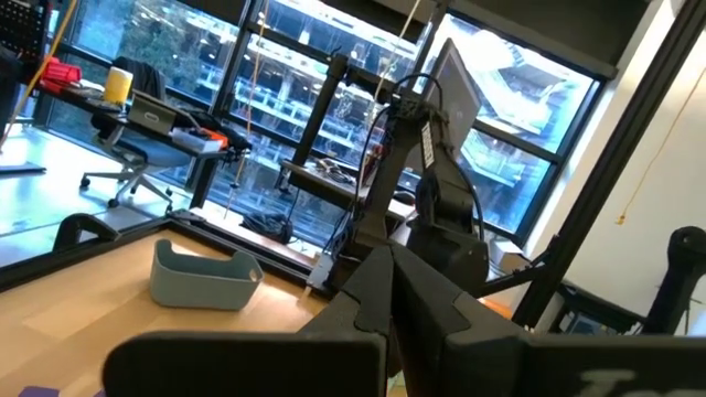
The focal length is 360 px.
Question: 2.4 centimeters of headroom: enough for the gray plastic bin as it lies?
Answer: No.

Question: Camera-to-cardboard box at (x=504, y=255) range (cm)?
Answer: Approximately 312.0 centimeters.

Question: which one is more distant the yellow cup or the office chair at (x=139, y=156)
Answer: The office chair.

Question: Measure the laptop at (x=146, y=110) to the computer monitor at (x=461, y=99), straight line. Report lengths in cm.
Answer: Approximately 160.0 centimeters.

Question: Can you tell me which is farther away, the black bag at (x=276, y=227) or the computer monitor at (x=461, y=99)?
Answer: The black bag.

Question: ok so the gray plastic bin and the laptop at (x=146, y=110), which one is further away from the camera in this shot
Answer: The laptop.

